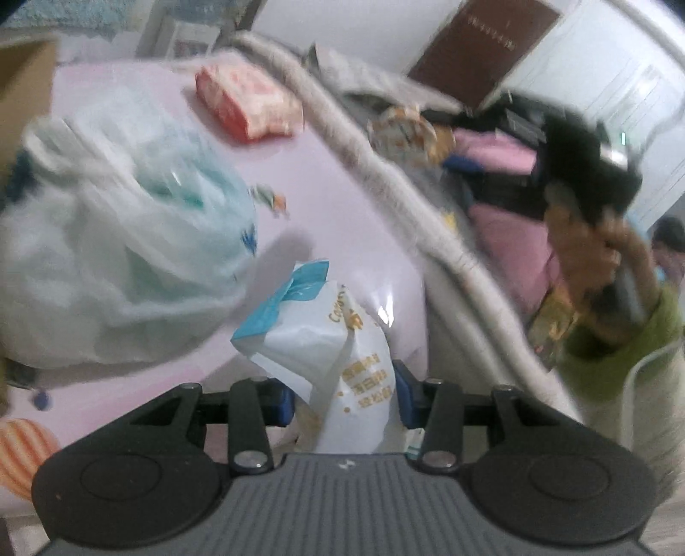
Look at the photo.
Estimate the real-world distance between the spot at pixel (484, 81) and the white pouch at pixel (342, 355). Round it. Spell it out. two hundred ninety-nine centimetres
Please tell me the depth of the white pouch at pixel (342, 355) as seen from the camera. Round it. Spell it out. eleven centimetres
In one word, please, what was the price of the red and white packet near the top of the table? Unknown
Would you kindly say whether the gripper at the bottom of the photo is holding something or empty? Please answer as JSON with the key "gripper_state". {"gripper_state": "holding something"}
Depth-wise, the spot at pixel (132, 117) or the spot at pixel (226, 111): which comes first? the spot at pixel (132, 117)
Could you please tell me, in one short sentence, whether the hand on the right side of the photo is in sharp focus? No, the hand on the right looks blurry.
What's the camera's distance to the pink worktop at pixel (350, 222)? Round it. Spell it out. thirty-eight centimetres
